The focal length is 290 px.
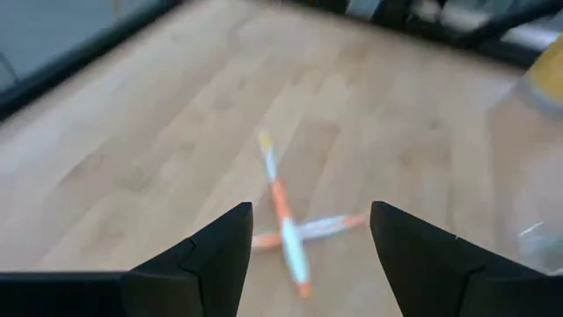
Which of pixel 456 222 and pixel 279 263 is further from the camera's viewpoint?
pixel 456 222

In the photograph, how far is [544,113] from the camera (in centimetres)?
41.7

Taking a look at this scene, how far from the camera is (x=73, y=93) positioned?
35.5 cm

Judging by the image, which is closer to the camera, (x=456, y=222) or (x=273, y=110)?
(x=456, y=222)

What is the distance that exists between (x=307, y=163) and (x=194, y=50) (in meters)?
0.262

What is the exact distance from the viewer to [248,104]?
0.372 metres

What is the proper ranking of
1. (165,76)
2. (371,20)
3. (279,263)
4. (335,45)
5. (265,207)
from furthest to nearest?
(371,20)
(335,45)
(165,76)
(265,207)
(279,263)

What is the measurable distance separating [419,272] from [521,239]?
29.9cm

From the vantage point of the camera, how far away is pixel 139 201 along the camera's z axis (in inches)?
10.82

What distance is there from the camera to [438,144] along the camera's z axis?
1.174ft

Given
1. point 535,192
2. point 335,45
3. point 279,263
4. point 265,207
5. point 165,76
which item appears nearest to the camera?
point 279,263

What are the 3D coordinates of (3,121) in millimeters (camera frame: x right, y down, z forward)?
(-315, -44, 318)

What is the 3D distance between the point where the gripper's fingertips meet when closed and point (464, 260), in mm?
56

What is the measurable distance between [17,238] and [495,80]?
2.113 feet

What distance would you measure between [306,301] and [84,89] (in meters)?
0.368

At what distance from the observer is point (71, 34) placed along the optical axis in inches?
75.43

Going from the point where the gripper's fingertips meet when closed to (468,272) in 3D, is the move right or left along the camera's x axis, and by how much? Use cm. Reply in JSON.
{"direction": "right", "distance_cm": 2.8}

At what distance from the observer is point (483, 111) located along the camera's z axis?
407mm

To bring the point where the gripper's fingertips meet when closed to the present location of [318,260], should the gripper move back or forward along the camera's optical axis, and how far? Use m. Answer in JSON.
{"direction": "forward", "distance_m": 0.146}

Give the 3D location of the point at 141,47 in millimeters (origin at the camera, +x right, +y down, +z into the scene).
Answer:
(-215, -171, 426)

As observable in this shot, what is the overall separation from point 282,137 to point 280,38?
0.736 feet

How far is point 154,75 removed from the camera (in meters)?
0.391

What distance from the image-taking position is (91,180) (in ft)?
0.930

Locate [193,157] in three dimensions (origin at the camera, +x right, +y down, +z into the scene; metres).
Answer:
(-0.100, -0.005, 0.313)

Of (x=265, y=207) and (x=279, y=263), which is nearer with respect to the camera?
(x=279, y=263)

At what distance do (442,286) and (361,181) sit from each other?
25.2 centimetres

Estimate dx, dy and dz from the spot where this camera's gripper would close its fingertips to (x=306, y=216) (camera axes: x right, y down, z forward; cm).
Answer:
(1.2, 3.5, 17.2)
